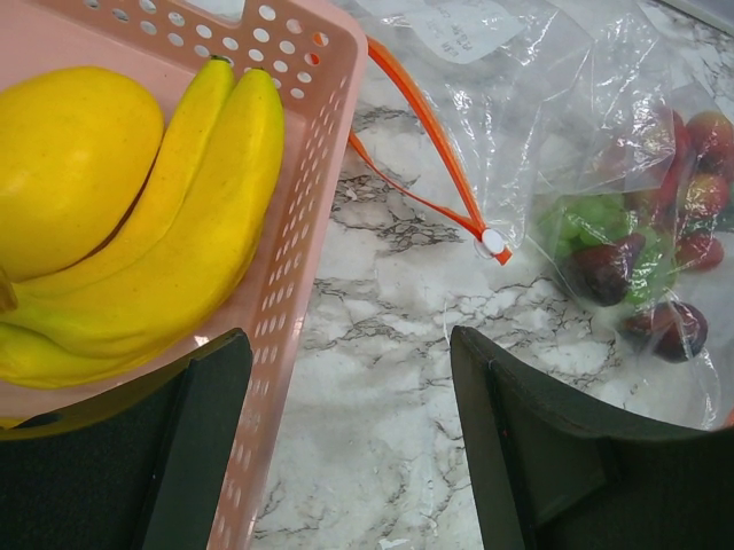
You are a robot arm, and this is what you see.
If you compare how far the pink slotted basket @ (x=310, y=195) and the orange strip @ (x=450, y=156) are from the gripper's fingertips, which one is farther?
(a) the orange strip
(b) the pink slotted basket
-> a
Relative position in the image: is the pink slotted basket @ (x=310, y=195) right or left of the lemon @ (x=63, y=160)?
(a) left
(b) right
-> b
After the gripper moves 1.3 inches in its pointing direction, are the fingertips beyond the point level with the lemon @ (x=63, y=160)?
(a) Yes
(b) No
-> b
